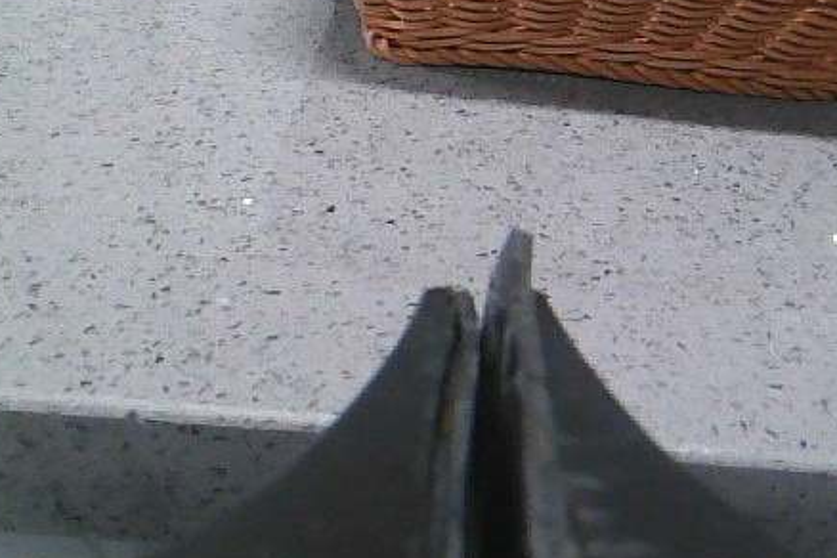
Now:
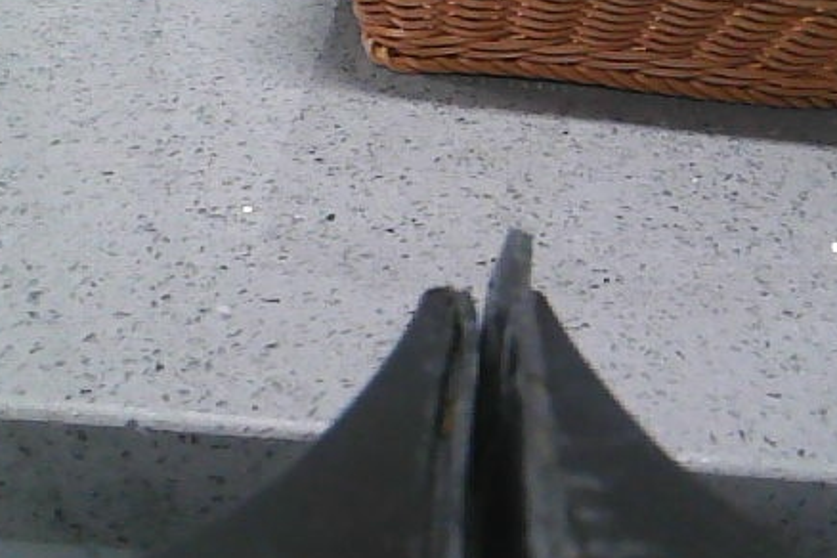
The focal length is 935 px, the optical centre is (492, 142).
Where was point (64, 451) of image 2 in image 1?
[64, 443]
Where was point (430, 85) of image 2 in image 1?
[431, 76]
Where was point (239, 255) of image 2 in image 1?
[240, 246]
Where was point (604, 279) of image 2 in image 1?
[605, 271]
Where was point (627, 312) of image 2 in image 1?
[628, 303]
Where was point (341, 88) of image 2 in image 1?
[341, 80]
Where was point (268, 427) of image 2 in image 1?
[269, 418]
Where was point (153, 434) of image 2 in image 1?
[154, 426]
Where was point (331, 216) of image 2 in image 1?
[331, 208]
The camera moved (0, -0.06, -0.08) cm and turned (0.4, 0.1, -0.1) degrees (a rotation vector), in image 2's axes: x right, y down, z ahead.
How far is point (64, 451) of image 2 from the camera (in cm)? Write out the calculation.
Match in image 1: (64, 443)
Lens distortion: small
Corrected for the turn = (64, 443) rotated by (-0.4, -0.1, 0.1) degrees = (61, 450)
Shift in x = 61 - 64 = -3 px, too small to triangulate
Depth by eye ~ 18.0 cm
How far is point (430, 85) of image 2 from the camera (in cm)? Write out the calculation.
Match in image 1: (431, 76)
Lens distortion: small
Corrected for the turn = (431, 76) rotated by (-0.4, -0.1, 0.1) degrees = (429, 82)
Shift in y = 82 - 85 = -3 px, too small to triangulate
Depth by eye ~ 31.2 cm
